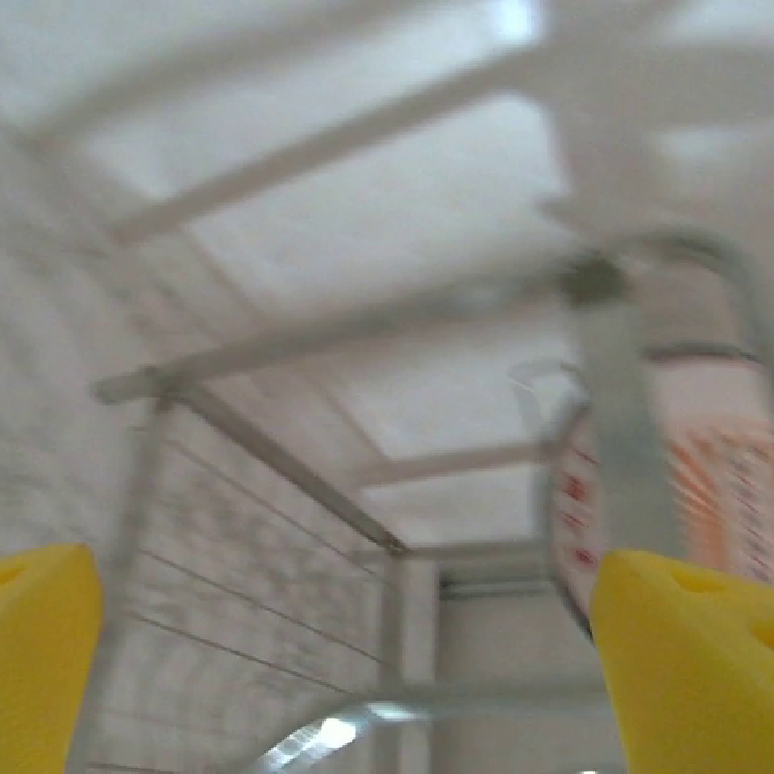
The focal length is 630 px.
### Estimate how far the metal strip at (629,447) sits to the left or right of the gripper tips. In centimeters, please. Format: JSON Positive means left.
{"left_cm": -11.7}

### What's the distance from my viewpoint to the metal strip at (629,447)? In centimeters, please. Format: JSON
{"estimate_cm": 26.2}

